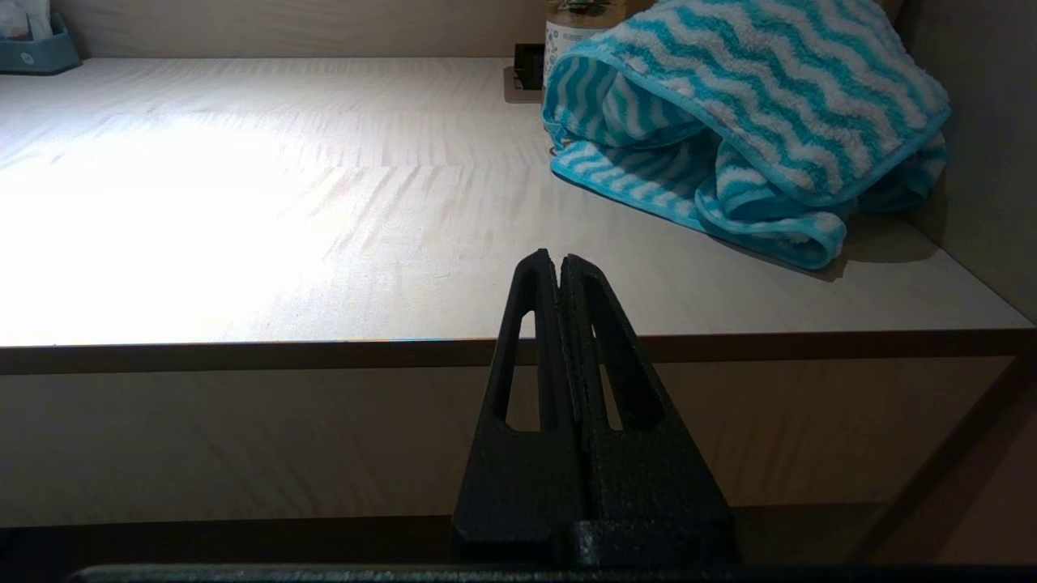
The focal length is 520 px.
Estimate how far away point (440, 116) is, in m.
0.508
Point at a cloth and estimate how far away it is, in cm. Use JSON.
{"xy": [747, 114], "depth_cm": 31.0}
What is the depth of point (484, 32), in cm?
65.0
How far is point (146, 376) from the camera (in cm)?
26.9
